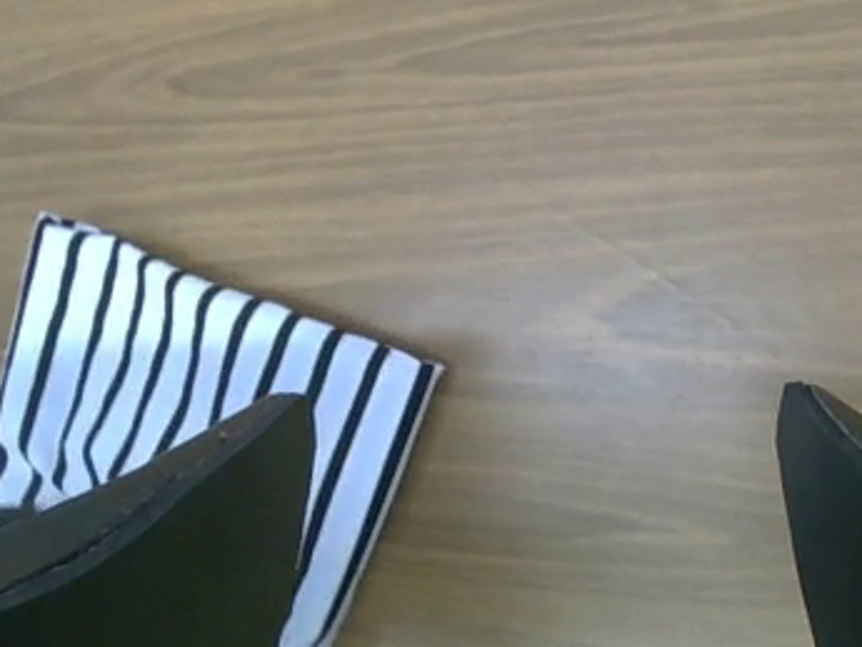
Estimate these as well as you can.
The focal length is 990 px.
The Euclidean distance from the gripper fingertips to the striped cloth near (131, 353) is 30.7cm.
